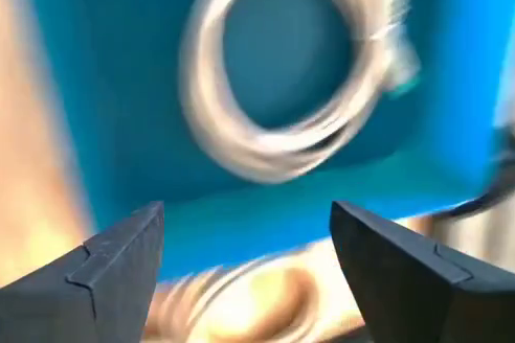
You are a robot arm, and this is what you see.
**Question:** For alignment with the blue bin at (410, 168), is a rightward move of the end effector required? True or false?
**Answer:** True

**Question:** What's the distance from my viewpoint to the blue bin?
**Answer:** 25.8 cm

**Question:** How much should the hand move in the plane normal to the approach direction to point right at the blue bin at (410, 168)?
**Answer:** Right by 13.5 cm, down by 4.4 cm

